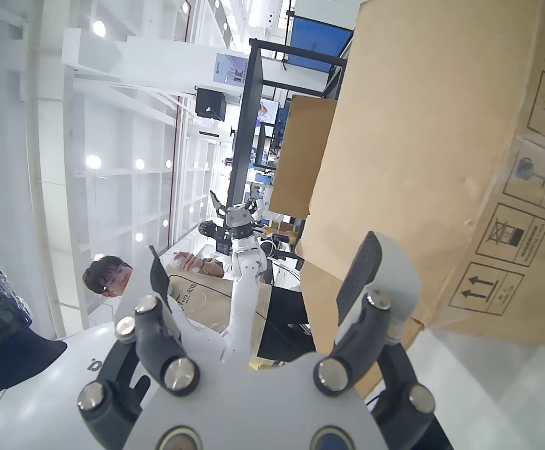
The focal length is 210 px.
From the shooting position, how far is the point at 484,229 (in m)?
0.12

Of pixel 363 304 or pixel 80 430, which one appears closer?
pixel 363 304

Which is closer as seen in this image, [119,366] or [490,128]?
[119,366]

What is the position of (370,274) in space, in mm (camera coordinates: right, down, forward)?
(37, 19, 78)

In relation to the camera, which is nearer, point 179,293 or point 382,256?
point 382,256

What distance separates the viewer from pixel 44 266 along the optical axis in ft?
9.92

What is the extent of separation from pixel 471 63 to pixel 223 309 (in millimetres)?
854

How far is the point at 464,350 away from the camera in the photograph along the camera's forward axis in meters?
0.25

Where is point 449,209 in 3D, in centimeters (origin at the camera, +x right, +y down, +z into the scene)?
(11.7, -1.0, 13.2)

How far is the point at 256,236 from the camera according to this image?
0.61 metres

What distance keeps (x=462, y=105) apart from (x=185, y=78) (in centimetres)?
408.9

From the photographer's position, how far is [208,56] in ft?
9.93

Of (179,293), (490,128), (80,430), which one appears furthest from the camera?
(179,293)

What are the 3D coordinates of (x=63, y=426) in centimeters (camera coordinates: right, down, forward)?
(-27.0, 26.0, 22.8)

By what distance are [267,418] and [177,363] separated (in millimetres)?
28

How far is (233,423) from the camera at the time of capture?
4.8 centimetres

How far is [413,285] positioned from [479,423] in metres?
0.30

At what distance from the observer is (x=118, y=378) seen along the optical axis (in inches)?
2.47

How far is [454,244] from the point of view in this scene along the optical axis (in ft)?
0.42

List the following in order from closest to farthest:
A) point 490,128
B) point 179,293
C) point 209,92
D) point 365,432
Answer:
1. point 365,432
2. point 490,128
3. point 179,293
4. point 209,92

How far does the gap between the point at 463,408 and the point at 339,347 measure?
1.072ft

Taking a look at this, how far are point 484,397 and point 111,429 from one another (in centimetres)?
35.3

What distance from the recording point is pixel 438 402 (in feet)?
0.86
